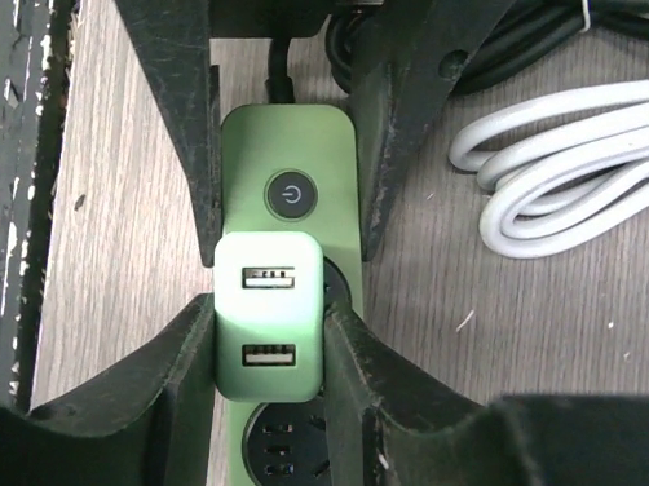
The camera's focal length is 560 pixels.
I'm curious how wide the plug at column 268, row 264 is. (Unit: millimetres)
25 mm

Need the plug at column 268, row 264's length. (Unit: millimetres)
39 mm

